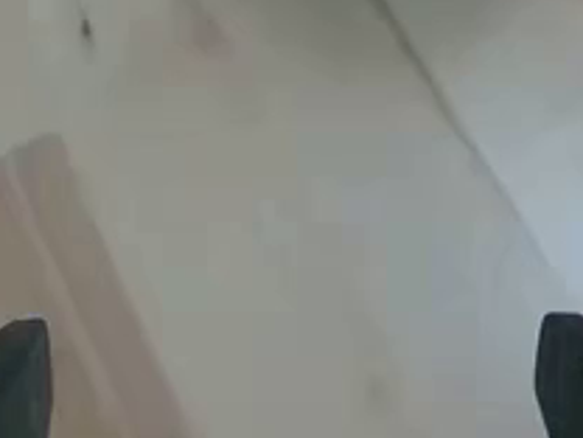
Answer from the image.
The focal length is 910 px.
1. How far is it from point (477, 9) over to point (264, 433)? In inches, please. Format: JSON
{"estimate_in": 4.8}
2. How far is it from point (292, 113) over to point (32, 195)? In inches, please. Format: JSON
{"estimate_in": 2.9}
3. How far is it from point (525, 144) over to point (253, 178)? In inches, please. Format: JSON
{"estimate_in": 2.7}
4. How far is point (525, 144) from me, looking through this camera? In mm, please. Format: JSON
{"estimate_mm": 231}
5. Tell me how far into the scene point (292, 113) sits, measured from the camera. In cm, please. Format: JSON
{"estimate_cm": 24.0}
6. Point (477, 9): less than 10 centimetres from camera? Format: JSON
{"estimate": false}
